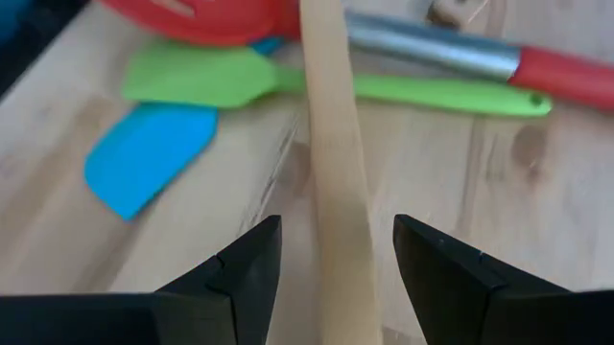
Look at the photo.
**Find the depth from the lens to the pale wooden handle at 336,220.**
approximately 11.6 centimeters

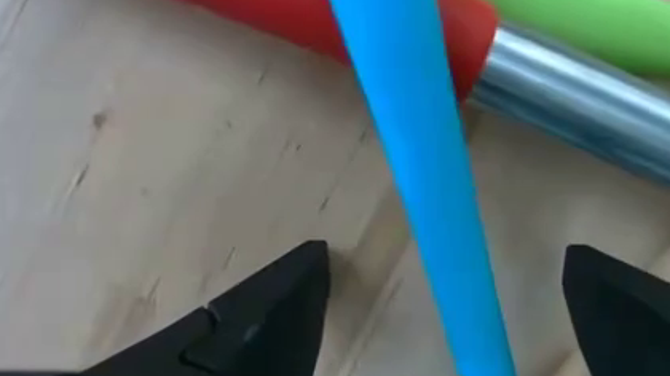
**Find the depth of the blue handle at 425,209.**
approximately 8.2 centimeters

